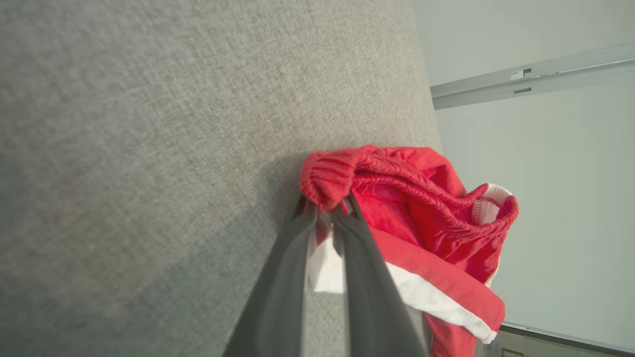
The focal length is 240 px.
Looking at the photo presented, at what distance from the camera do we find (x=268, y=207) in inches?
3.96

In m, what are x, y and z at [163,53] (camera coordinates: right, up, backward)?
(-0.048, 0.036, -0.073)

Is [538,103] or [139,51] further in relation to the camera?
[538,103]

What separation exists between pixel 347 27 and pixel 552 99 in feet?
2.05

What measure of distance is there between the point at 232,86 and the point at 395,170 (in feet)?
0.28

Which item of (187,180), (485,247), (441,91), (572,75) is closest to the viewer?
(187,180)

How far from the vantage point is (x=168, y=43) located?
74 millimetres

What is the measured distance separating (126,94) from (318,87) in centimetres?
8.2

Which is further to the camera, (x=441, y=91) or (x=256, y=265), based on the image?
(x=441, y=91)

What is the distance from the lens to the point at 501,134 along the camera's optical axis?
23.98 inches

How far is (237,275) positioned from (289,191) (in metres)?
0.04

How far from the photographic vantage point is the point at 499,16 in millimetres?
481

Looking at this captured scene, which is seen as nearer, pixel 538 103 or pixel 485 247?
pixel 485 247

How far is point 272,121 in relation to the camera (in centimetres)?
10.2

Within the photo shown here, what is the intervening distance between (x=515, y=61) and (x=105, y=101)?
691 millimetres

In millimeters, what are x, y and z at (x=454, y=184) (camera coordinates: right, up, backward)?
(99, -12, -175)

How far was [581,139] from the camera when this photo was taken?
1.719ft

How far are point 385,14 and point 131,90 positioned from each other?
0.20m

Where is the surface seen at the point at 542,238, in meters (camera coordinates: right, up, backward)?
(0.668, -0.212, -0.694)

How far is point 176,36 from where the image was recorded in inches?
2.97

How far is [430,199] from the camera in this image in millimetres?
149

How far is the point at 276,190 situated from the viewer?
0.338 ft

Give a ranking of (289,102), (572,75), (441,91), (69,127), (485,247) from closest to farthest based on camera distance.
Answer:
1. (69,127)
2. (289,102)
3. (485,247)
4. (572,75)
5. (441,91)
